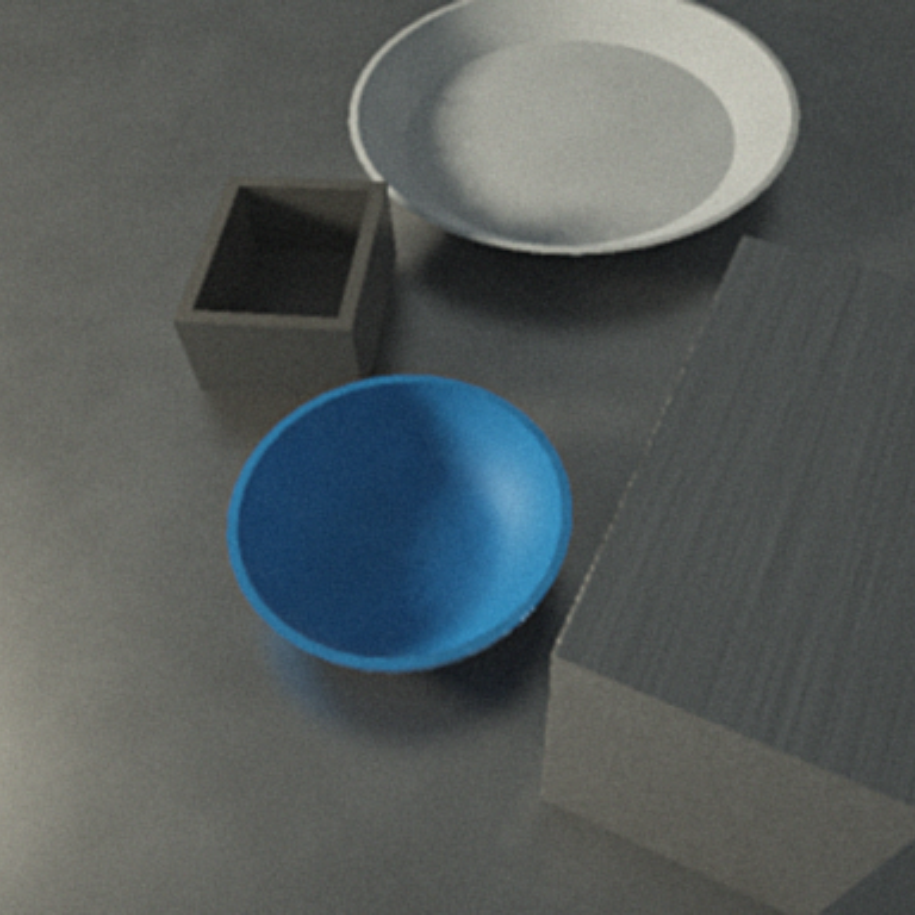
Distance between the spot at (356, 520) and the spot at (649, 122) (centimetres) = 22.8
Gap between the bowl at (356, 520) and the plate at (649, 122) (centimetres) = 7.2
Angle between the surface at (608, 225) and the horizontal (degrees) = 0
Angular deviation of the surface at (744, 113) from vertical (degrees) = 52
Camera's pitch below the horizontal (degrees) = 54
